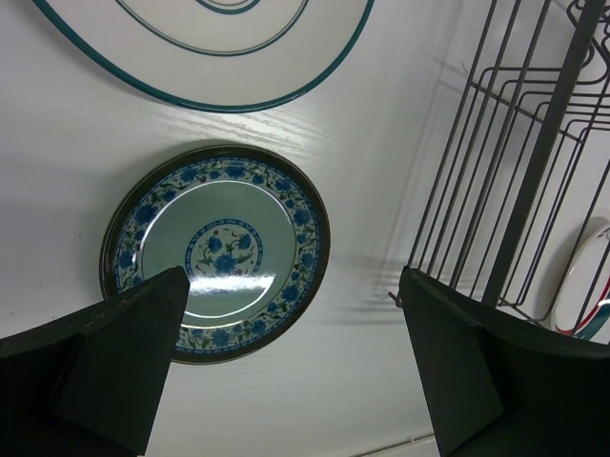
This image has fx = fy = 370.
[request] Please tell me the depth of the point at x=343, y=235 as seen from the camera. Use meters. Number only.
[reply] 0.300
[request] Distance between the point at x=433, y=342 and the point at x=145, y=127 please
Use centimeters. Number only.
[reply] 18.5
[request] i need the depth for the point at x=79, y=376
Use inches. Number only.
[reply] 3.1
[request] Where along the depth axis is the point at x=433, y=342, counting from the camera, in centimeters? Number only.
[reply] 10.9
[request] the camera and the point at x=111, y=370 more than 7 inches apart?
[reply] No.
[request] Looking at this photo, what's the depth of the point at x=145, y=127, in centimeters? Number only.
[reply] 20.8
